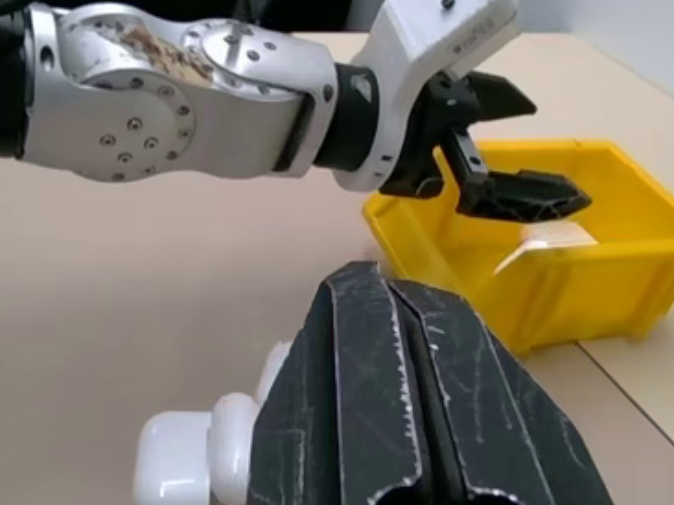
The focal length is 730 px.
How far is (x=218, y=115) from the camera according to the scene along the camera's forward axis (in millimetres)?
285

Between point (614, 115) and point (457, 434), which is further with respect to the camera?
point (614, 115)

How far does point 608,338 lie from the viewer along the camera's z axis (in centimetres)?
42.6

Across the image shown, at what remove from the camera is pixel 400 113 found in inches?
12.48

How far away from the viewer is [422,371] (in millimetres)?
70

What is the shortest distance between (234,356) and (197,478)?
3.31 inches

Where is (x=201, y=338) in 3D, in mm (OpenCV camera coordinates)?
(-69, 44, 372)

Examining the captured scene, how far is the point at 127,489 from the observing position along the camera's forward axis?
0.982 feet

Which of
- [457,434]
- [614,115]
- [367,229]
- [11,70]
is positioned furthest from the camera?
[614,115]

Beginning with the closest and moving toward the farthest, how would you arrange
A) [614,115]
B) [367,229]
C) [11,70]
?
[11,70], [367,229], [614,115]

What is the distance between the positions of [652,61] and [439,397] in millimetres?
819

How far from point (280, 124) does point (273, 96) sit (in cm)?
1.4

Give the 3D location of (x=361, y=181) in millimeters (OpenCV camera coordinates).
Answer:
(12, -33, 340)

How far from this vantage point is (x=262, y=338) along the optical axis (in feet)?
1.243

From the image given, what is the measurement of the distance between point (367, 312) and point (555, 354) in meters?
0.356

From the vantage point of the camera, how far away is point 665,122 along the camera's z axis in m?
0.727

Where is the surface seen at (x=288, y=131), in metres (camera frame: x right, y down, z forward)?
(-0.021, -0.051, 0.306)

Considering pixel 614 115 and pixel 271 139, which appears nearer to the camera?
pixel 271 139

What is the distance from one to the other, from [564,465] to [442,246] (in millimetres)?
399

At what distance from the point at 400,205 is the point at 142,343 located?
16.3 centimetres

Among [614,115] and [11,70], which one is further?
[614,115]

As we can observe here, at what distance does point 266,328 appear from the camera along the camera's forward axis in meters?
0.385

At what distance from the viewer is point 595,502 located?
0.200ft
